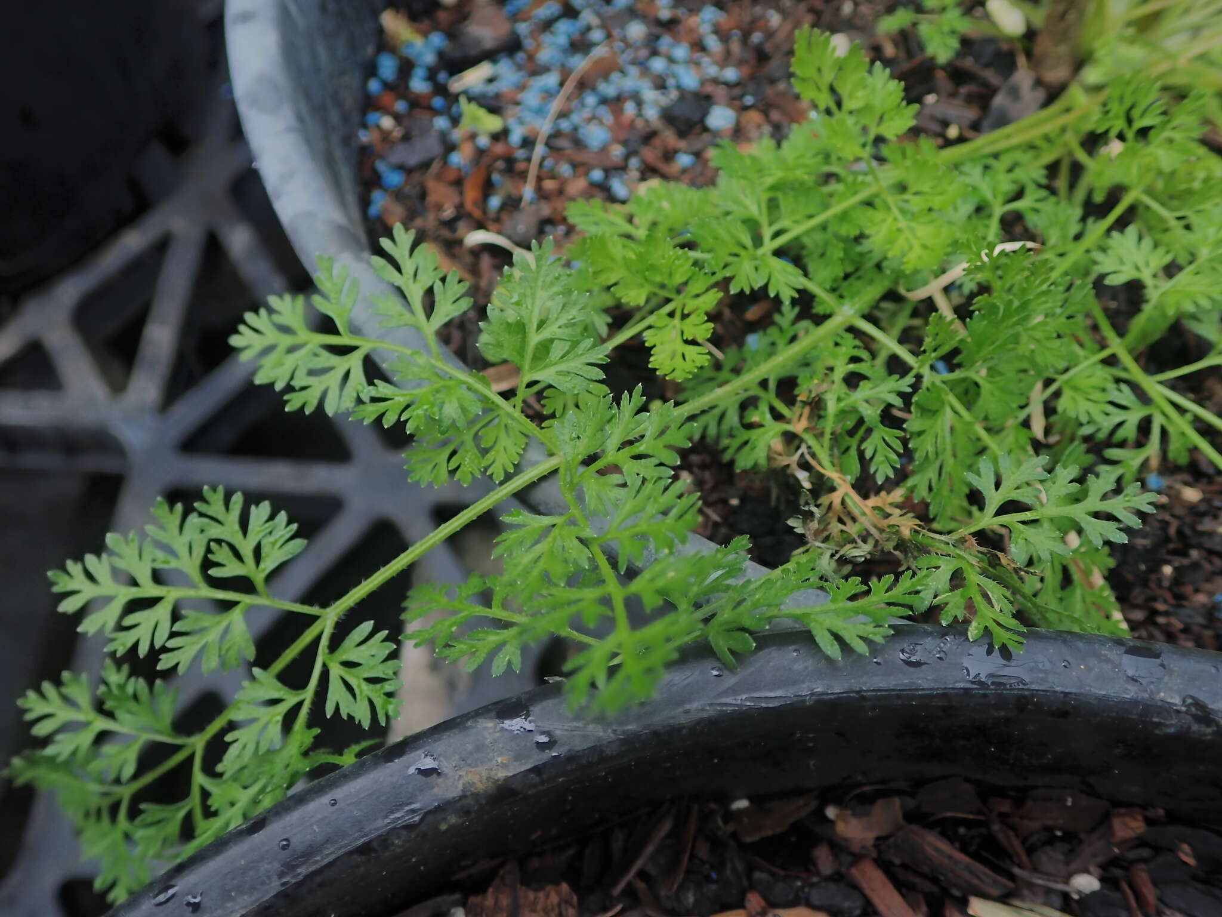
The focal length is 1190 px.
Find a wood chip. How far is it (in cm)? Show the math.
Position in the image: (946, 862)
Opposite edges: (892, 837), (1008, 893)
Size in the image = √((1008 − 892)² + (893 − 837)²) = 129 px
True size ≈ 2.6 cm
Distance from the camera = focal length × true size / size in the image = 1190 × 2.6 / 129 = 24.0 cm
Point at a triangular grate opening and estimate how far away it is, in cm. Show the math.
Position in the image: (209, 319)
Opposite edges: (171, 402), (227, 255)
Size in the image = √((227 − 171)² + (402 − 255)²) = 157 px
True size ≈ 4.8 cm
Distance from the camera = focal length × true size / size in the image = 1190 × 4.8 / 157 = 36.4 cm
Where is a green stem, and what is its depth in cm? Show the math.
Position in the image: (441, 535)
Opposite edges: (329, 613), (558, 456)
Size in the image = √((558 − 329)² + (613 − 456)²) = 278 px
True size ≈ 5.1 cm
Distance from the camera = focal length × true size / size in the image = 1190 × 5.1 / 278 = 21.8 cm
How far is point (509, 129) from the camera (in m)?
0.32
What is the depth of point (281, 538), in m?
0.23
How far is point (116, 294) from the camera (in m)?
0.36
